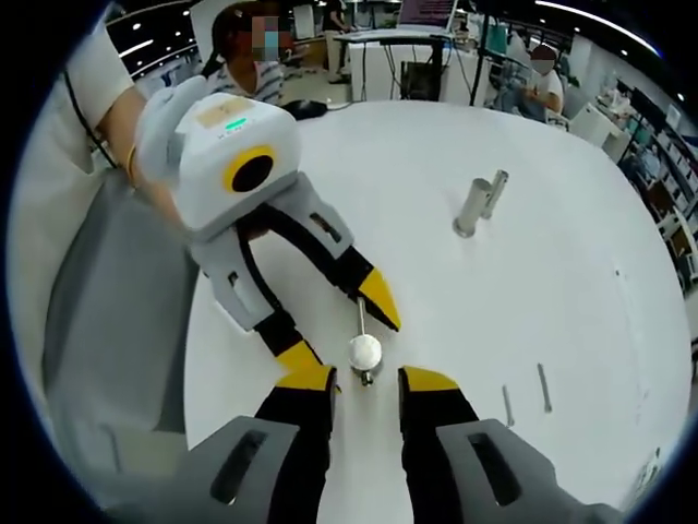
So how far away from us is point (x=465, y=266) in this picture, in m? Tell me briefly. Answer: Point (x=465, y=266) appears at a camera distance of 0.209 metres.
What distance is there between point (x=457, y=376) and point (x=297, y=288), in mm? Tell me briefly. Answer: The segment joining point (x=457, y=376) and point (x=297, y=288) has a length of 159 millimetres.
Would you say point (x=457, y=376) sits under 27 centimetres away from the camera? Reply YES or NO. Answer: YES.
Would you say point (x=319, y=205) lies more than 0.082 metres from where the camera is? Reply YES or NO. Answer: YES.
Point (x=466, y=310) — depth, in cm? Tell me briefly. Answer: The z-distance from the camera to point (x=466, y=310) is 18.7 centimetres.
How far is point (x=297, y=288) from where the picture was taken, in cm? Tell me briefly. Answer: The estimated depth of point (x=297, y=288) from the camera is 20.6 centimetres.
